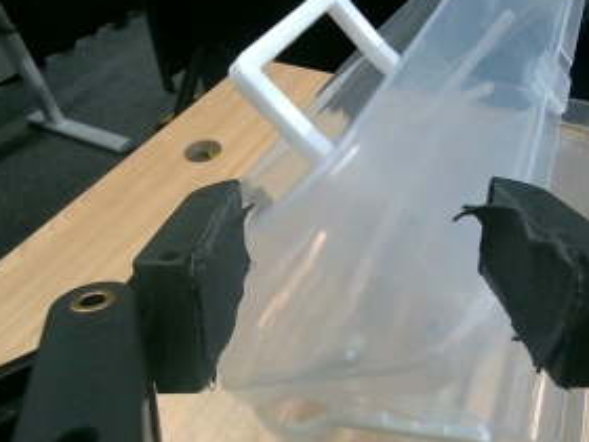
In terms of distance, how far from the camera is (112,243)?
1.687ft

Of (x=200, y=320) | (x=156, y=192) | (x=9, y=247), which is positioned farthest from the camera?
(x=9, y=247)

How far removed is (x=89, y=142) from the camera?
5.918 ft

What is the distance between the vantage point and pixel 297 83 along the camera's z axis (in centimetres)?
71.4

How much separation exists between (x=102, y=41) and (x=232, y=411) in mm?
2548

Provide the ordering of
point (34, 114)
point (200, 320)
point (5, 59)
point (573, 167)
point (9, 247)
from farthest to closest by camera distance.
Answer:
point (34, 114)
point (5, 59)
point (9, 247)
point (573, 167)
point (200, 320)

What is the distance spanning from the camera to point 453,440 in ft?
1.05

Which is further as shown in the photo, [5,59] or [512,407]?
[5,59]

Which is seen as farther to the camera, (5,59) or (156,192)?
(5,59)

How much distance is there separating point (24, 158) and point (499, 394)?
188.7 cm

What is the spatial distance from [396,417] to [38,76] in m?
1.85

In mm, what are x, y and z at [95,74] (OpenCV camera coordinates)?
(-918, -680, 2210)

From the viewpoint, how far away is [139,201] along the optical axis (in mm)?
559

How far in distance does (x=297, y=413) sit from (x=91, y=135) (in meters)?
1.71

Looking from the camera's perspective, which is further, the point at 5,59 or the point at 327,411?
the point at 5,59

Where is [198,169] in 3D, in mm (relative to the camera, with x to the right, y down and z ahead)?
(-119, -65, 592)

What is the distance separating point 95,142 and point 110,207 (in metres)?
1.37

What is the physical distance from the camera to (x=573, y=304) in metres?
0.07

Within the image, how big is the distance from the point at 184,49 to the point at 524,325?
5.586 feet

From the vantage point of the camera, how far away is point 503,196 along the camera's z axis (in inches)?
3.88

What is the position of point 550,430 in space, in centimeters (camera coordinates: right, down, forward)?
(19.2, 15.7, 32.3)

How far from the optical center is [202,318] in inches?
3.20

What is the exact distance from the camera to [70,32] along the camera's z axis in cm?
237.4
